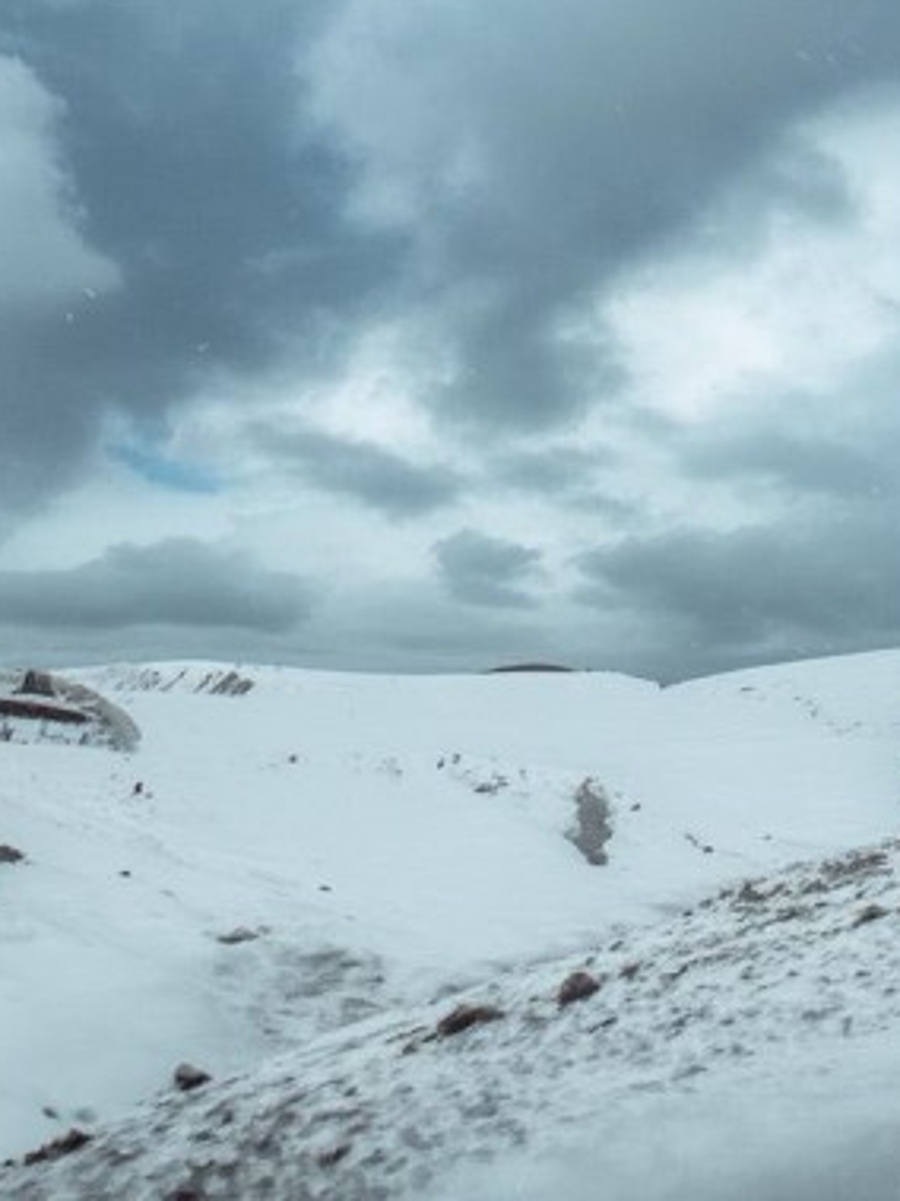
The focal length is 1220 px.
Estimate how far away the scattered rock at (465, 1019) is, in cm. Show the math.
Edge pixels: (435, 1033), (499, 1008)
Real size: about 25.3 cm
Apparent size = sqrt((499 - 435)^2 + (1033 - 1008)^2) = 69 px
Depth = focal length * real size / apparent size = 1220 * 25.3 / 69 = 447.3 cm
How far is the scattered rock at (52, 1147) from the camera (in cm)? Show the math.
Edge pixels: (25, 1165), (88, 1132)
Real size: about 24.7 cm
Apparent size = sqrt((88 - 25)^2 + (1165 - 1132)^2) = 71 px
Depth = focal length * real size / apparent size = 1220 * 24.7 / 71 = 424.4 cm
